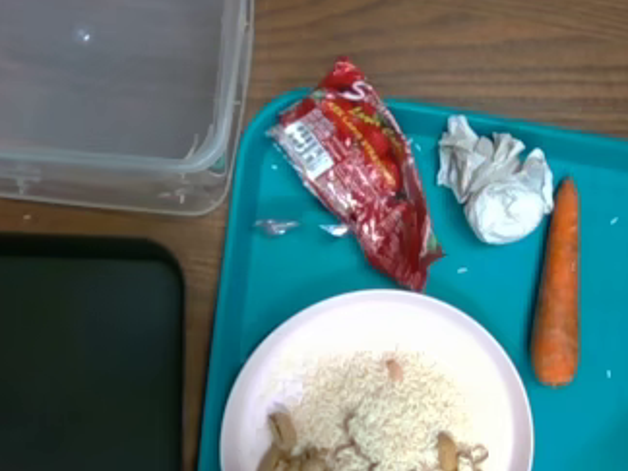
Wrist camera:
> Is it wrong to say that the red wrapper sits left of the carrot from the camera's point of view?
no
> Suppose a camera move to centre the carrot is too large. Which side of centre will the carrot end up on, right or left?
left
